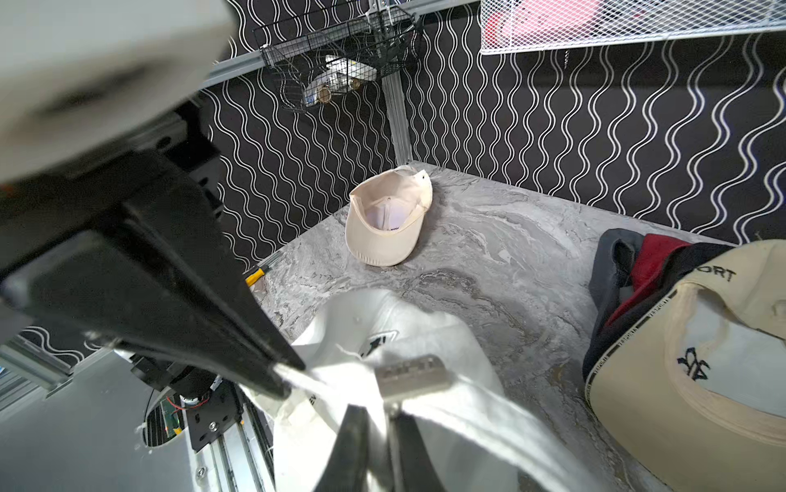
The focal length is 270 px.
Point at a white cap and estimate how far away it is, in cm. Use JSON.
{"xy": [391, 199], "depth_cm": 73.3}
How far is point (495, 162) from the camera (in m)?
0.755
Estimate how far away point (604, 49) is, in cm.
48.1
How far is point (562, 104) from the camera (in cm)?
57.1
